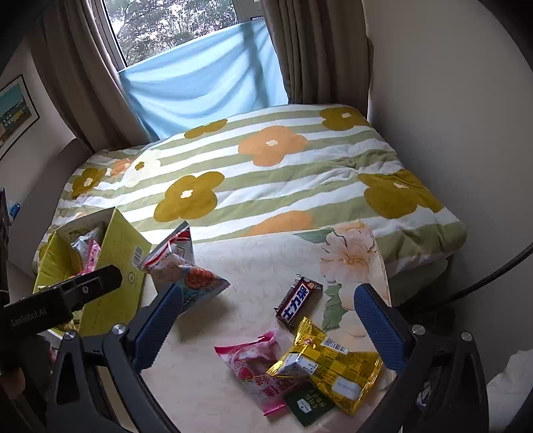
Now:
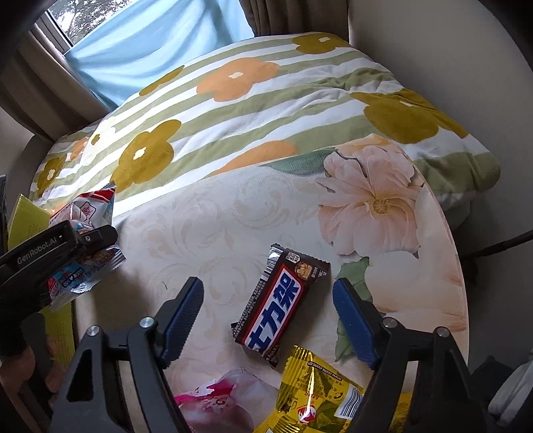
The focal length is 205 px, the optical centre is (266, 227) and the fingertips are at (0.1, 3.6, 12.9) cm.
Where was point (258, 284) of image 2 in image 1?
[290, 289]
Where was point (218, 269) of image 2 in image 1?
[267, 283]
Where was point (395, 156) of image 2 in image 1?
[364, 235]
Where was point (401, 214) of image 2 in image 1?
[361, 266]
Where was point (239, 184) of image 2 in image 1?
[282, 242]
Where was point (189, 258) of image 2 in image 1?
[251, 276]
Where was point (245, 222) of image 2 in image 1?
[284, 262]
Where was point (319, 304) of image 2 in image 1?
[316, 302]
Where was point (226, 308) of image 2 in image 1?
[271, 301]
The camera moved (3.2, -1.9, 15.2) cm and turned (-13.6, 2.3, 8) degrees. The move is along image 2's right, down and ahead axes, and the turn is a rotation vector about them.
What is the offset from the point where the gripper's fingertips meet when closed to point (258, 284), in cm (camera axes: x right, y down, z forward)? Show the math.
Match in image 1: (290, 289)
Lens distortion: too large to triangulate
Depth ≈ 11.4 cm
Right of the camera = (x - centre x) * depth / focal length = (258 - 266) * 11.4 / 205 = -0.4 cm
Down from the camera = (y - centre y) * depth / focal length = (284 - 227) * 11.4 / 205 = 3.2 cm
Offset = (right, down, depth) - fingertips = (-0.4, 3.2, 11.4) - (0.1, 3.6, 12.9) = (-0.5, -0.4, -1.5) cm
Between the fingers? yes
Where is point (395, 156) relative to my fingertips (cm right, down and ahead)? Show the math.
Match in image 1: (364, 235)
Lens distortion: too large to triangulate
Depth ≈ 13.1 cm
Right of the camera ≈ 10.2 cm
Down from the camera ≈ -5.6 cm
Offset = (right, down, depth) - fingertips = (10.2, -5.6, 13.1) - (0.1, 3.6, 12.9) = (10.1, -9.2, 0.2) cm
Between the fingers? no
